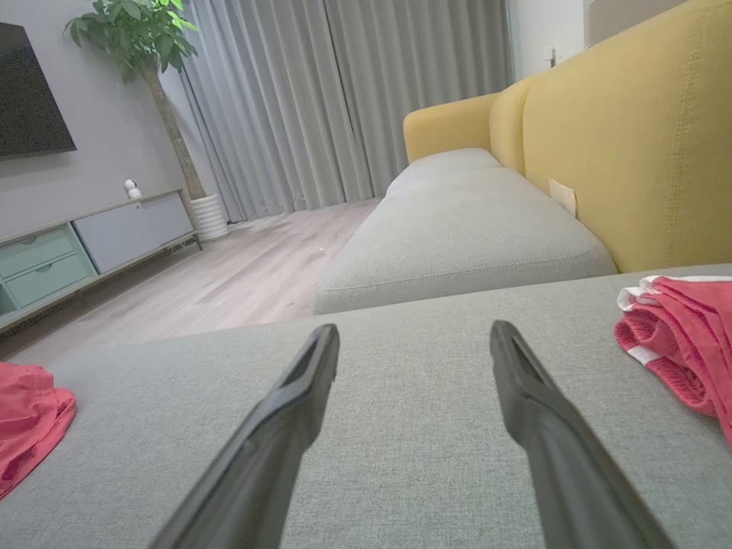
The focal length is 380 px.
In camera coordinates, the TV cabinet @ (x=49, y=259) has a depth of 82 inches.
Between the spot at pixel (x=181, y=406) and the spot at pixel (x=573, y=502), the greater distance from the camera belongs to the spot at pixel (x=181, y=406).
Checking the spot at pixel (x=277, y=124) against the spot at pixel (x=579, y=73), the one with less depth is the spot at pixel (x=579, y=73).
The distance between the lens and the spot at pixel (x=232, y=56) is 145 inches.
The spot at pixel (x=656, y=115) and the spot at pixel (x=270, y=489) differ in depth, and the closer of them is the spot at pixel (x=270, y=489).
